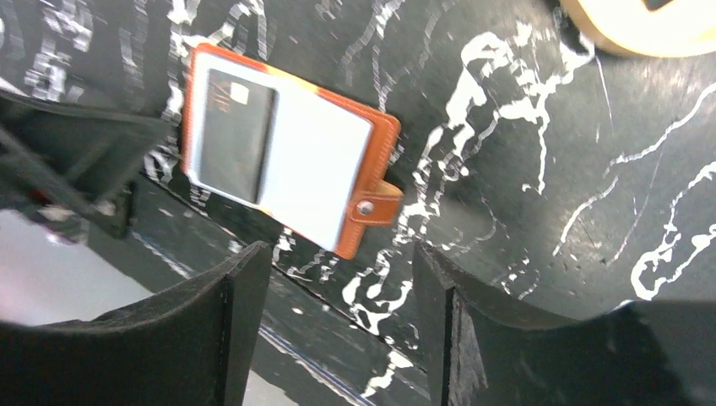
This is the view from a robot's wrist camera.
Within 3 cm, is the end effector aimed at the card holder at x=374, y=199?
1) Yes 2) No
2
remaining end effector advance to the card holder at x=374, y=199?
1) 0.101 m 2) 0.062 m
2
